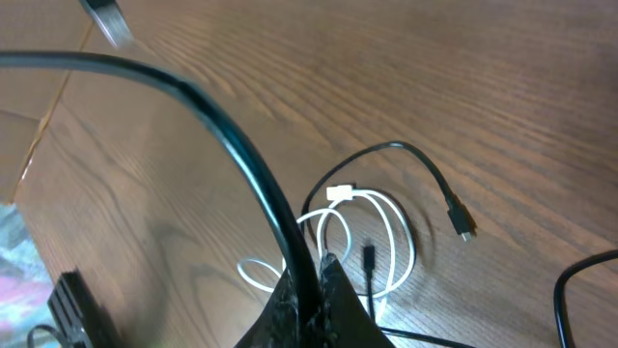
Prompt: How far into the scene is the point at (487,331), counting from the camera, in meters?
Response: 0.230

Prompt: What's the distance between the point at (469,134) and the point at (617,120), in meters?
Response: 0.091

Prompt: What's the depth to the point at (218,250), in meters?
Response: 0.377

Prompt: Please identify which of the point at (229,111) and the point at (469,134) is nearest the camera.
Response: point at (469,134)

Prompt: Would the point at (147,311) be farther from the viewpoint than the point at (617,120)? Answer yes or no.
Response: Yes

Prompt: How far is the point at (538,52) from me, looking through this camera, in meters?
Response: 0.247

